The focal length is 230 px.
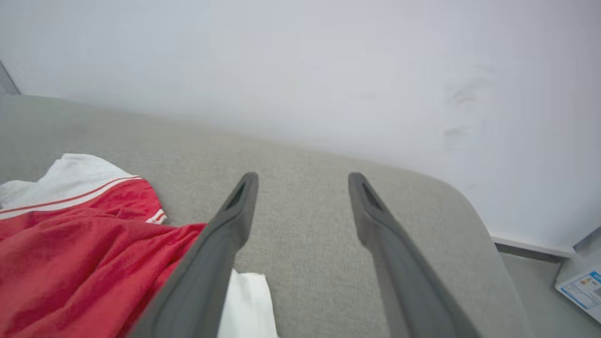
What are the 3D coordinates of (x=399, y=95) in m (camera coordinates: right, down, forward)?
(0.223, -0.159, 0.510)

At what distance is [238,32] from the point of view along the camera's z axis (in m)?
0.500

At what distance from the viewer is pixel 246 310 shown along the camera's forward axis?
0.201m

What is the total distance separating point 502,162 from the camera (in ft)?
1.802

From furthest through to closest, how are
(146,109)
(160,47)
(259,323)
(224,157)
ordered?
(146,109) → (160,47) → (224,157) → (259,323)

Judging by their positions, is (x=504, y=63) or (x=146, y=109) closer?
(x=504, y=63)

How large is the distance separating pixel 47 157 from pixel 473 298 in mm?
615

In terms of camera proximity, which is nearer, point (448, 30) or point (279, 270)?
point (279, 270)

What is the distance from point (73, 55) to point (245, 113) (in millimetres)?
527

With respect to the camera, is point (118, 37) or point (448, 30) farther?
point (118, 37)

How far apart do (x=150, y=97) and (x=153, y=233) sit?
0.583m

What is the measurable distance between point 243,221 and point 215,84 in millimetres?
581

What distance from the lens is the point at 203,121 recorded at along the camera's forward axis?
2.146ft

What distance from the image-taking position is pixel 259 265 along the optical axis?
244mm

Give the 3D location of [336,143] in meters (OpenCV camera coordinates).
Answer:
(0.099, -0.062, 0.613)

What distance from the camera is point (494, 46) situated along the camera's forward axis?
42.0 cm

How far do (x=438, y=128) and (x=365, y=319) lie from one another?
0.475 metres

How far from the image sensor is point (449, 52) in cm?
44.3

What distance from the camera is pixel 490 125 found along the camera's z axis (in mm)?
504

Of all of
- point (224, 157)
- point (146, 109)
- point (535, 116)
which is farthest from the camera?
point (146, 109)

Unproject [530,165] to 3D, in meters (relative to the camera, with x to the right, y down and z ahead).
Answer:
(0.565, -0.002, 0.537)

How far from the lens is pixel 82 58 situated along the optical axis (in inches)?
24.21

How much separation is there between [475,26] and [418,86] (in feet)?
0.454
